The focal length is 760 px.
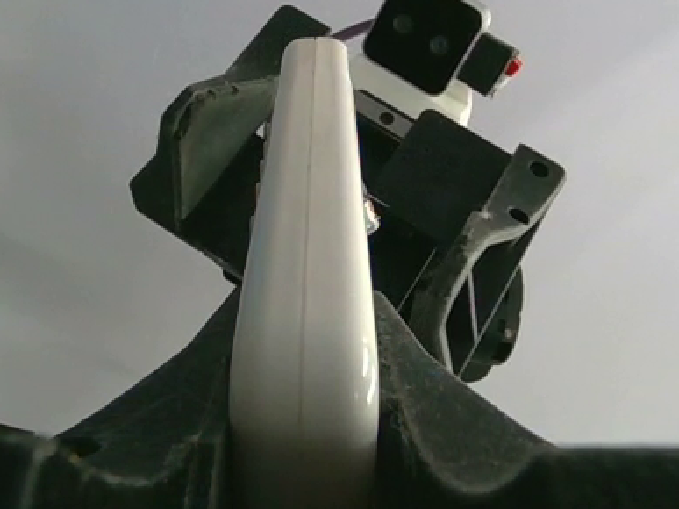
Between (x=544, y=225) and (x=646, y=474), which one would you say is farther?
(x=544, y=225)

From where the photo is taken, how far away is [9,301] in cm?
80.2

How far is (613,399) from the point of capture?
88.6 cm

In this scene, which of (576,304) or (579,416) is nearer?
(576,304)

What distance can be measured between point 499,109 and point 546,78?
0.054 meters

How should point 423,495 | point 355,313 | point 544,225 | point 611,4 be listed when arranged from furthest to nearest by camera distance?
point 544,225 > point 611,4 > point 355,313 > point 423,495

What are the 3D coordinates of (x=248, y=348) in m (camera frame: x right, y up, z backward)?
(-0.010, -0.010, -0.086)

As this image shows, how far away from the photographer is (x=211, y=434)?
81 mm

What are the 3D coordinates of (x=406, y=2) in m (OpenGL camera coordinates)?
(0.028, 0.106, -0.314)

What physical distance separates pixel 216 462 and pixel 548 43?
715 mm

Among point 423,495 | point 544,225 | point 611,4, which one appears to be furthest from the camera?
point 544,225

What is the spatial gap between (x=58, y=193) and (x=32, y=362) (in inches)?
7.93

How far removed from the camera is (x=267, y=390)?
8.1 centimetres

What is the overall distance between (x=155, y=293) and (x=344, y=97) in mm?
696

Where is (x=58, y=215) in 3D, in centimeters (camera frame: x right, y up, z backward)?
(-28.7, 4.1, -76.7)

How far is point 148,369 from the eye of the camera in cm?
84.5

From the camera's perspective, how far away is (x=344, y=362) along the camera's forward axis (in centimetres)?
8.4

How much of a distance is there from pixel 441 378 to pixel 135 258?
72.9 centimetres

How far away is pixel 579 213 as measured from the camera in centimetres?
79.3

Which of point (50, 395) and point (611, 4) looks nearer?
point (611, 4)

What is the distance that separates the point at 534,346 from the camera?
2.797ft

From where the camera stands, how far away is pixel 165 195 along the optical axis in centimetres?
23.9

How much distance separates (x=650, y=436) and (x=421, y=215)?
747 millimetres
